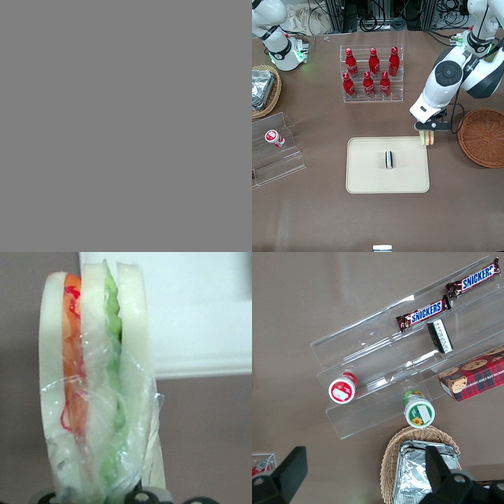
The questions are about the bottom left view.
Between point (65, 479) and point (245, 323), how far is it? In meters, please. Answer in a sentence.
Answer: From point (245, 323) to point (65, 479) it is 0.267 meters.
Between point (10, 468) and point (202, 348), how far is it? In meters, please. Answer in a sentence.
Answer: From point (202, 348) to point (10, 468) it is 0.245 meters.
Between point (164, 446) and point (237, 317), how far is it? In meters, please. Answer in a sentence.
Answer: From point (237, 317) to point (164, 446) it is 0.159 meters.
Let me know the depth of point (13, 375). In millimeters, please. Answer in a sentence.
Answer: Point (13, 375) has a depth from the camera of 357 millimeters.
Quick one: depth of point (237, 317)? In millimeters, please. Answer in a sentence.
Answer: From where the picture was taken, point (237, 317) is about 334 millimeters away.
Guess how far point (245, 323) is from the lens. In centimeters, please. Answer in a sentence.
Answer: Measured from the camera, point (245, 323) is 33.5 centimeters away.
